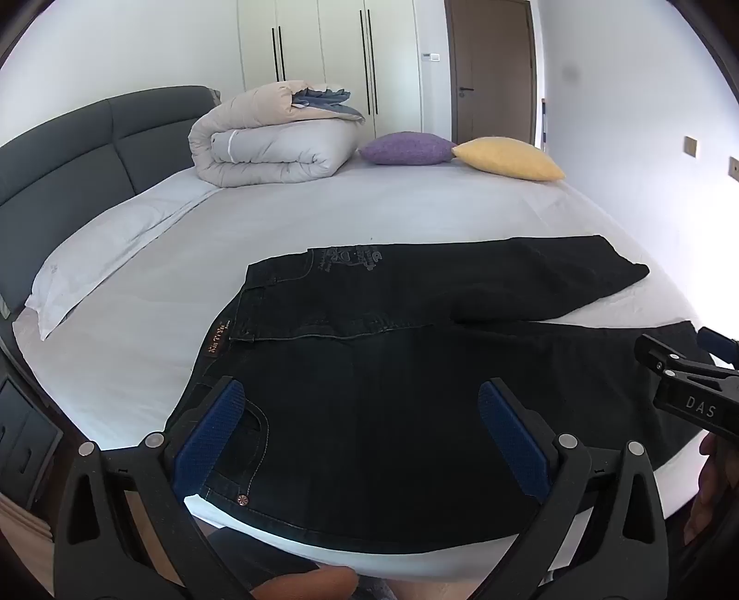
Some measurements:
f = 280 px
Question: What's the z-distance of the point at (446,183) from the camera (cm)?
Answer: around 99.1 centimetres

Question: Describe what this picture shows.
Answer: A pair of black pants lies spread out on a white-sheeted bed, with rolled bedding and purple and yellow pillows behind it and dark gripper jaws with blue pads in the foreground.

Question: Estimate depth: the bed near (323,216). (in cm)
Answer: around 82.7 centimetres

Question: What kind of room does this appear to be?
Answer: It appears to be a bedroom with white walls.

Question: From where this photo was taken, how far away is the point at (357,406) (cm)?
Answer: around 34.3 centimetres

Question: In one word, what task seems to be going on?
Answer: Folding

